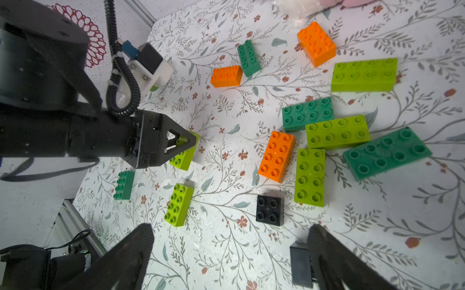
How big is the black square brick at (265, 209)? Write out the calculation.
True size ≈ 3.3 cm
Opposite edges: (256, 209), (282, 211)
Size in the image = √((282 - 256)² + (211 - 209)²) = 26 px
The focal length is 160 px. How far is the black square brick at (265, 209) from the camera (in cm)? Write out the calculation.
Distance = focal length × true size / size in the image = 160 × 3.3 / 26 = 20.3 cm
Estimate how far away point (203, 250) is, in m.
0.260
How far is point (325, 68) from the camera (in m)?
0.251
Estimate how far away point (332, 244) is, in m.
0.077
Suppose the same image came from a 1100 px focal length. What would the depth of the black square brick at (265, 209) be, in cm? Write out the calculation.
Distance = focal length × true size / size in the image = 1100 × 3.3 / 26 = 139.6 cm
